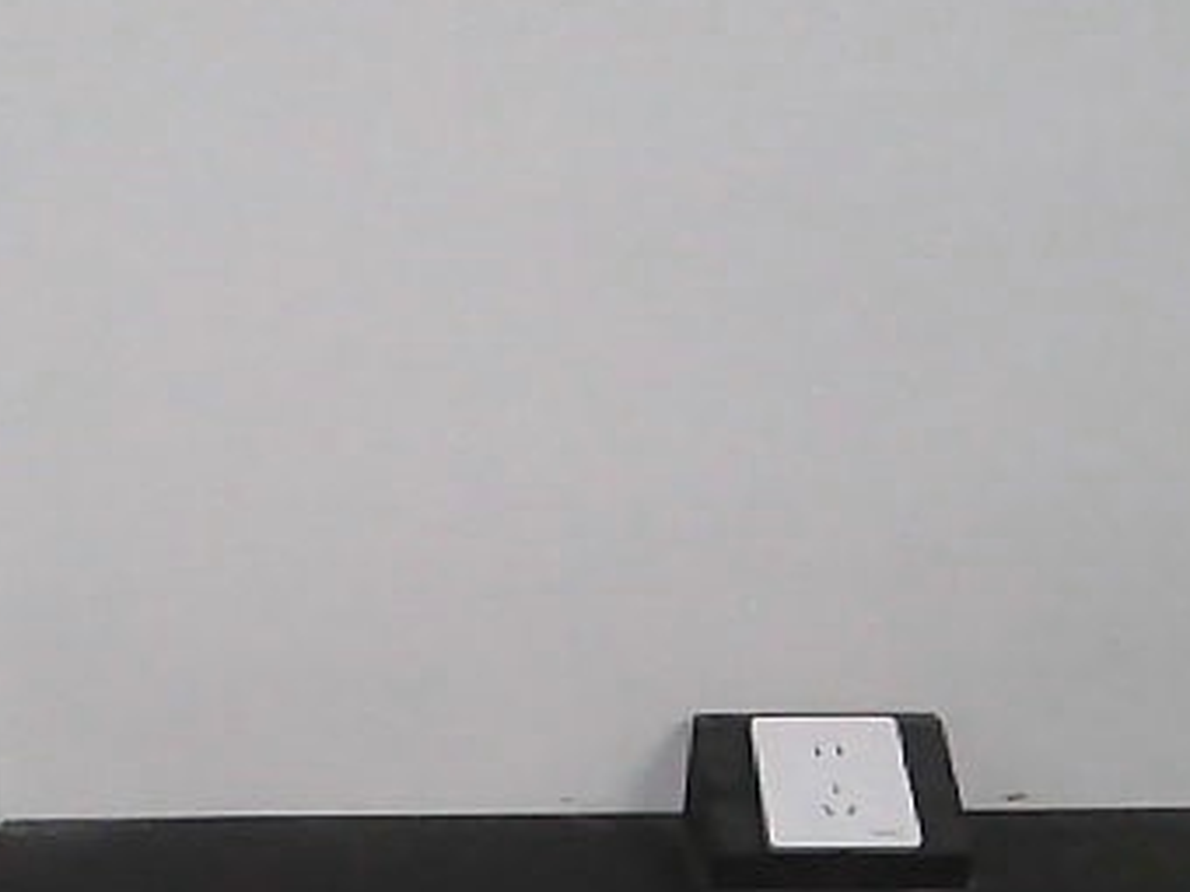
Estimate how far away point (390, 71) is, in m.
0.874
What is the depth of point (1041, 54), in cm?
88.3
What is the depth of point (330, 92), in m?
0.878
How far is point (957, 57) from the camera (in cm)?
88.2
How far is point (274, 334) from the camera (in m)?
0.931
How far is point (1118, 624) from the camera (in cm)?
102.1
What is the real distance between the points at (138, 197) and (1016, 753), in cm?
61.4
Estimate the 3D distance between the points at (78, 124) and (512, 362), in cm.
25.8
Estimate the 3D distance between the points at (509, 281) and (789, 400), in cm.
16.9
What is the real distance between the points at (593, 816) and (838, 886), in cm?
15.7
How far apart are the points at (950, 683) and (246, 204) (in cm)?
49.4
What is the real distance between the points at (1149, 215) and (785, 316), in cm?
19.7
